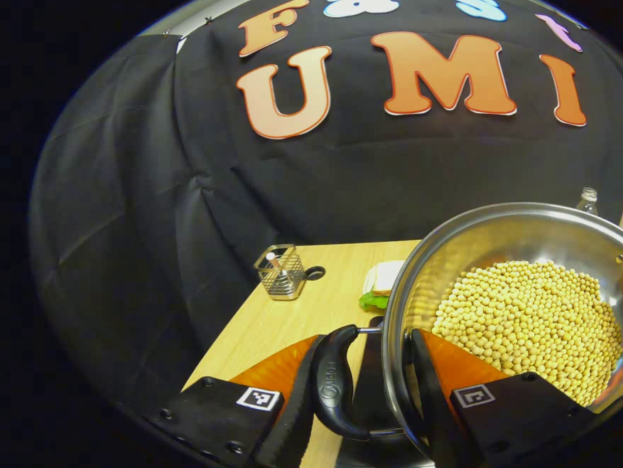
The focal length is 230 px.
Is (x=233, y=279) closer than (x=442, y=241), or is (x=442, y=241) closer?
(x=442, y=241)

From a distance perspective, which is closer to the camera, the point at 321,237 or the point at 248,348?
the point at 248,348

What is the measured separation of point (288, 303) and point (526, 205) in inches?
18.07

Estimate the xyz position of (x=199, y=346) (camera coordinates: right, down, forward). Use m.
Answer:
(-0.445, 0.458, 0.673)

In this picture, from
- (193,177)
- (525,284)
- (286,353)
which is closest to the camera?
(286,353)

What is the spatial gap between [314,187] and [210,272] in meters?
0.49

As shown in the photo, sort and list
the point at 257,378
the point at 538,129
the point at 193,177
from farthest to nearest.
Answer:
the point at 193,177, the point at 538,129, the point at 257,378

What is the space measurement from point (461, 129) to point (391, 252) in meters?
0.41

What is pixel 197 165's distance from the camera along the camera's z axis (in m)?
0.68

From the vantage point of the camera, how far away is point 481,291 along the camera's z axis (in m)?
0.15

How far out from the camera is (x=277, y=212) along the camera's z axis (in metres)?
0.72

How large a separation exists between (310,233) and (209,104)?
0.61m

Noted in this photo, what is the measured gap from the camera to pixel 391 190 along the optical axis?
1.891 feet

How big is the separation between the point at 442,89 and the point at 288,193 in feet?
1.76

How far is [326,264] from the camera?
0.58 meters

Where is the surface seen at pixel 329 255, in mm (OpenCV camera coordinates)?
(48, 67, 618)

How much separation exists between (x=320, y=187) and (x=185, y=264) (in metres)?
0.53

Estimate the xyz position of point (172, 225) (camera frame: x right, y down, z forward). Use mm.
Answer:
(-472, -31, 662)

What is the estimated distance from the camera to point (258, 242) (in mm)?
794

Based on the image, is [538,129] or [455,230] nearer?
[455,230]

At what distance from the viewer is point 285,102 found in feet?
1.68

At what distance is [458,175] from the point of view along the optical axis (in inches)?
19.06

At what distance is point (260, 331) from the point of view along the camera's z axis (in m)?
0.40
